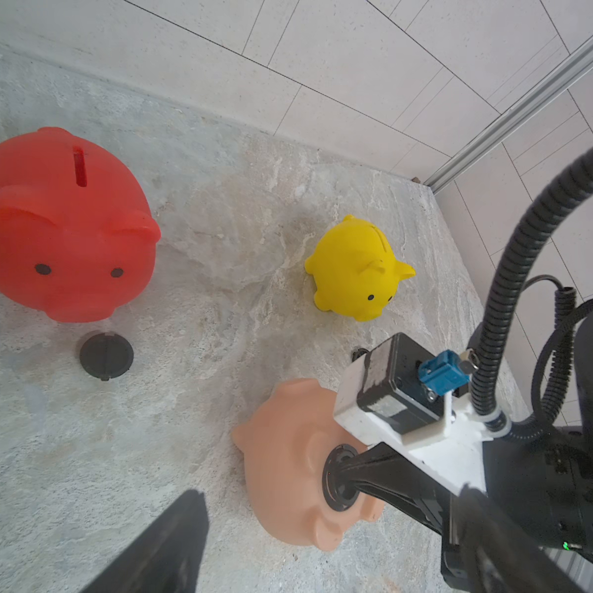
Towing the red pig and the yellow piggy bank away from the lens together, is the yellow piggy bank the trailing one?
Answer: No.
If the image were mirrored left-to-right, which side would the red pig be on relative to the yellow piggy bank, right or left?
Answer: Right.
Annotating this image, I draw a line starting at the red pig and ending at the gripper. Does it head right or left?
Answer: Right.
